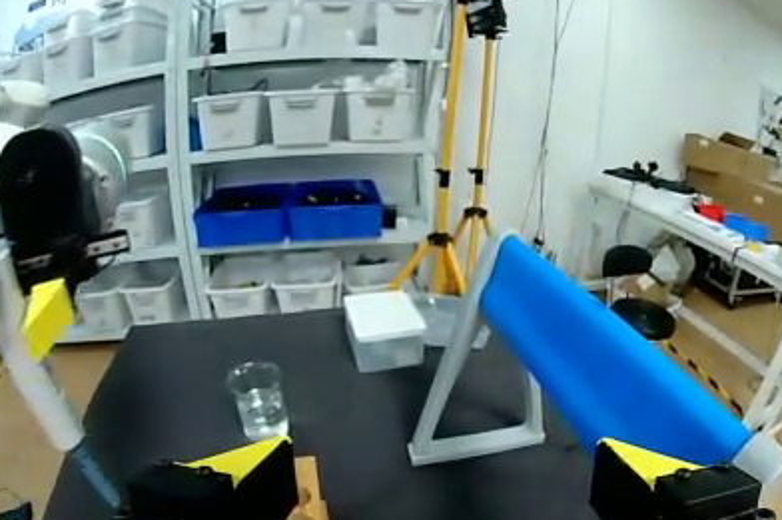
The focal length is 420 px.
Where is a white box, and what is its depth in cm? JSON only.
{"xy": [384, 319], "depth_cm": 62.2}
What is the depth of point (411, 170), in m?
2.33
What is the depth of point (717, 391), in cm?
178.4
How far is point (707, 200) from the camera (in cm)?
201.2
